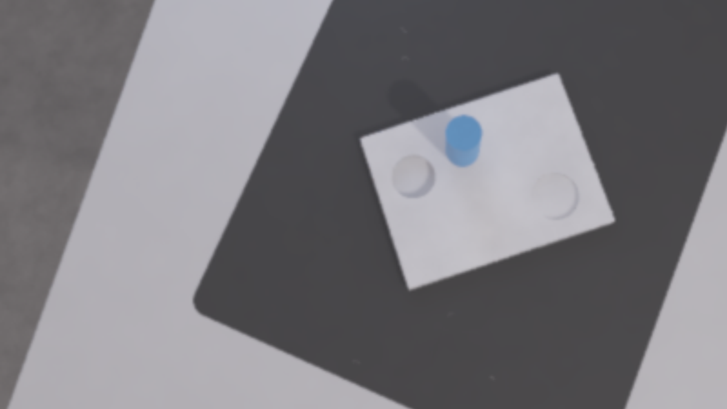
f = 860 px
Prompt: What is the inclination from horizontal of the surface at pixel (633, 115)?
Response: 0°

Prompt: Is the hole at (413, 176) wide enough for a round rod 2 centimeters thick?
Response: yep

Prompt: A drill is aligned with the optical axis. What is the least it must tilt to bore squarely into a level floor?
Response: 11°

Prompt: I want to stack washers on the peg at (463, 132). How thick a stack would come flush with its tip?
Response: 5 centimeters

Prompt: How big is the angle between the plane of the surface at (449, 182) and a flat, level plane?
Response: 0°

